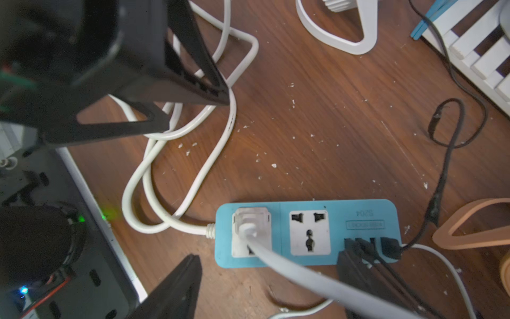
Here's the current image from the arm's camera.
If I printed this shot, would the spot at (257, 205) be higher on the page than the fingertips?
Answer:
Yes.
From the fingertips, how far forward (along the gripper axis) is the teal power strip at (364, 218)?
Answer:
Approximately 5.1 cm.
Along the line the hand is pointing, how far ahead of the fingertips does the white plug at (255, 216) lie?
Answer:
4.8 cm ahead.
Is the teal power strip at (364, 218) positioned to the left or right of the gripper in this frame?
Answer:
Should be right.
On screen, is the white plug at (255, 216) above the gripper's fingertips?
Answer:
Yes.
